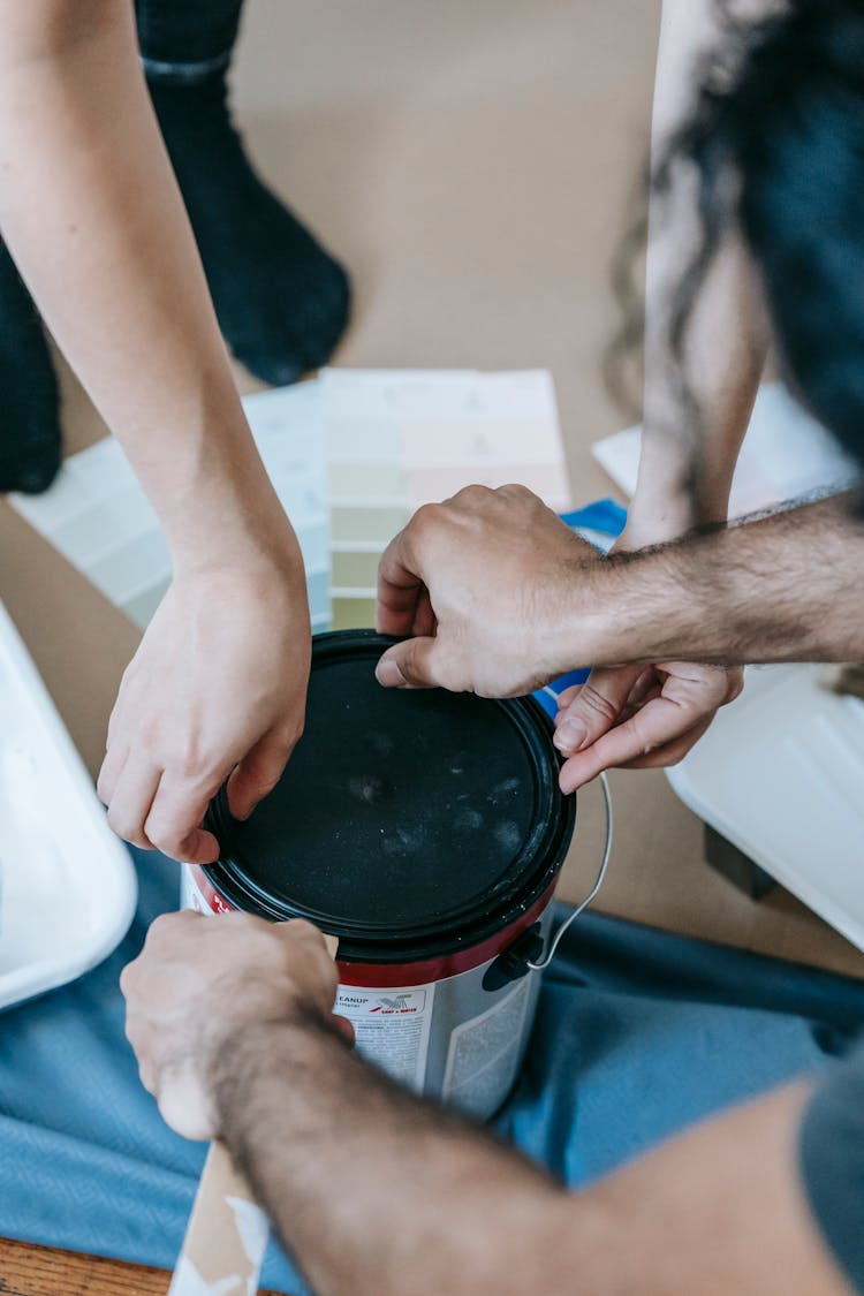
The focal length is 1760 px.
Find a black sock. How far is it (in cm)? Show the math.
Position in the image: (250, 240)
Edges: (173, 80), (310, 366)
Apparent span = sqrt((310 - 173)**2 + (366 - 80)**2) = 317 px
Real span ~ 23.0 cm
Depth = focal length * real span / apparent span = 1760 * 23.0 / 317 = 127.7 cm
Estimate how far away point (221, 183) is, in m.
1.28
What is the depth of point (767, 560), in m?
0.79
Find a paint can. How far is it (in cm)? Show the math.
Position in the image: (409, 864)
Edges: (343, 631), (479, 1113)
Apparent span = sqrt((479 - 343)**2 + (1113 - 631)**2) = 501 px
Real span ~ 22.1 cm
Depth = focal length * real span / apparent span = 1760 * 22.1 / 501 = 77.6 cm
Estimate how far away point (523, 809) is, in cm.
78.6
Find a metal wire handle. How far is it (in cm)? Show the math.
Position in the image: (593, 888)
Edges: (542, 971), (606, 779)
Apparent span = sqrt((606 - 542)**2 + (971 - 779)**2) = 202 px
Real span ~ 9.8 cm
Depth = focal length * real span / apparent span = 1760 * 9.8 / 202 = 85.4 cm
